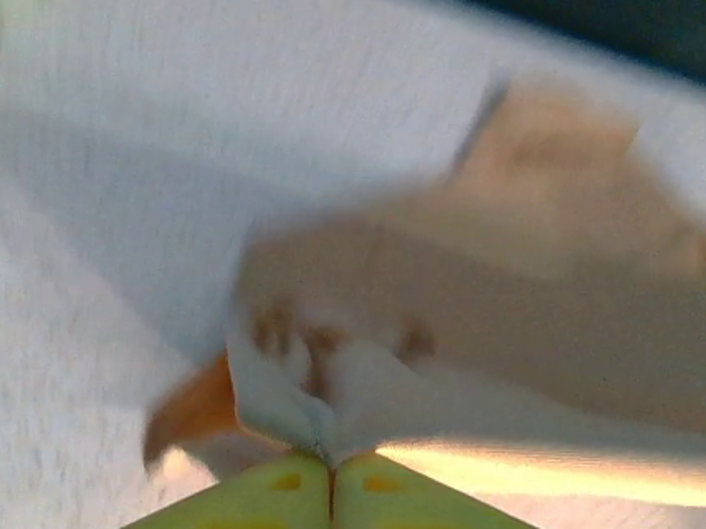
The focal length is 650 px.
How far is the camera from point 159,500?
356mm

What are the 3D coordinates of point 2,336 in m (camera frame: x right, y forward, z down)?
(-0.200, 0.356, 0.041)

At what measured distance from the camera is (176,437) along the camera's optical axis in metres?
0.368

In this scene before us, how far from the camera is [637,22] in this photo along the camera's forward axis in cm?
62.5

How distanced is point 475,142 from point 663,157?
21.1cm

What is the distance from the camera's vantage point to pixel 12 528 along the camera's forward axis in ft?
1.068

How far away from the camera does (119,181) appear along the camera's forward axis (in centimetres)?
41.6

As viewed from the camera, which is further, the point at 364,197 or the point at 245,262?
the point at 364,197

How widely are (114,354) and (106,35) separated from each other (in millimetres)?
236

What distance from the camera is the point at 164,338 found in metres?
0.390

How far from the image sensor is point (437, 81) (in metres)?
0.554

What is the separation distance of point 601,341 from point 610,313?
3.0 cm

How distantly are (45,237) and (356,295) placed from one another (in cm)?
20.1

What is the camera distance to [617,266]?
1.738ft

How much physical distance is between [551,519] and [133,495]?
0.271 metres

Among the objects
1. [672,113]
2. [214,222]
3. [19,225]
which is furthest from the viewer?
[672,113]

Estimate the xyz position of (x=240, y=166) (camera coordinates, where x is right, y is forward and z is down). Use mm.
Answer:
(-80, 454, -70)

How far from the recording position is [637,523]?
1.513 ft

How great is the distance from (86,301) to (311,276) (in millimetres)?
144

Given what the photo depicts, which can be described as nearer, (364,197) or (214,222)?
(214,222)

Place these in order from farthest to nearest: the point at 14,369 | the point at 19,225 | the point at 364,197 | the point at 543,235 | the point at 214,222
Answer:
1. the point at 543,235
2. the point at 364,197
3. the point at 214,222
4. the point at 19,225
5. the point at 14,369

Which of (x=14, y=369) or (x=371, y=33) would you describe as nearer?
(x=14, y=369)

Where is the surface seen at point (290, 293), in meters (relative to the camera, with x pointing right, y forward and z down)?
(-0.042, 0.423, 0.019)
